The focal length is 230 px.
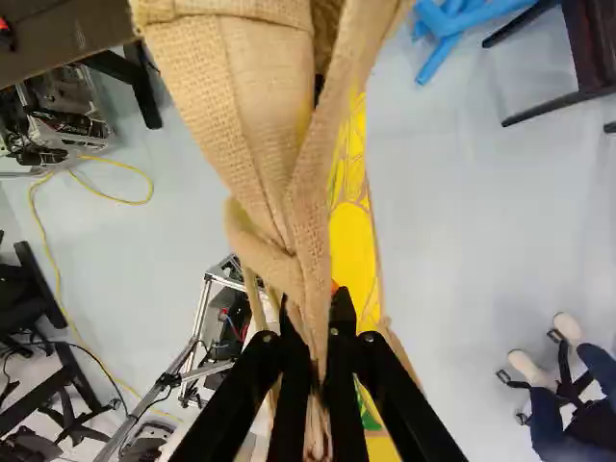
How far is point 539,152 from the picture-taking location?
40.81 inches

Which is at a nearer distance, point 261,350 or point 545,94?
point 261,350

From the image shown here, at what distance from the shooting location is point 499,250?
115.1 centimetres

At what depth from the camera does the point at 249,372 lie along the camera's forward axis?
0.106m

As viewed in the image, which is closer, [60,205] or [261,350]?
[261,350]

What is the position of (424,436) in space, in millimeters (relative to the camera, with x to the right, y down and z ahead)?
(39, 70, 81)

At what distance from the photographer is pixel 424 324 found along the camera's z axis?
126.7 centimetres

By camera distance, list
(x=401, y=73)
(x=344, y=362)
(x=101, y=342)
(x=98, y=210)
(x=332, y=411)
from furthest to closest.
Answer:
(x=101, y=342) > (x=98, y=210) > (x=401, y=73) > (x=344, y=362) > (x=332, y=411)

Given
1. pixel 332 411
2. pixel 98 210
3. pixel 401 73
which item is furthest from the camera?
pixel 98 210

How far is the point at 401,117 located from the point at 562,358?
1.503 metres

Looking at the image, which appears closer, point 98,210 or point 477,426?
point 98,210

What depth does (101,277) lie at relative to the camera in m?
1.287

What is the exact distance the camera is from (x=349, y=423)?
86mm

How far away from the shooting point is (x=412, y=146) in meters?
1.046

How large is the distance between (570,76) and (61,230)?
8.622 ft

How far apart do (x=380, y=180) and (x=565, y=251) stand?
40.27 inches

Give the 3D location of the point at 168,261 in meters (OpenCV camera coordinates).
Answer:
(-0.806, 0.111, 1.241)

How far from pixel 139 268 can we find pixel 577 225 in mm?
2299

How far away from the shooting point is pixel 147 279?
1273 mm

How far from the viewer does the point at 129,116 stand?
105.8cm

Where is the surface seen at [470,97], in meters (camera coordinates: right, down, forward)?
(0.667, -0.626, 0.990)

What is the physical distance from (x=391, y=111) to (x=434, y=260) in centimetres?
74.5

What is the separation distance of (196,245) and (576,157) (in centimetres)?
190.2
